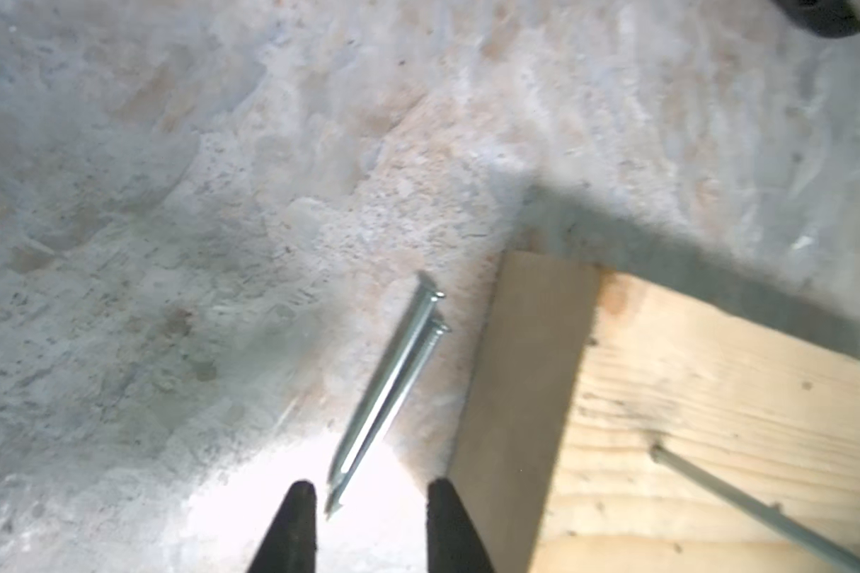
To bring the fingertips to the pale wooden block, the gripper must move 5.9 centimetres right, 0.9 centimetres up and 2.6 centimetres forward.
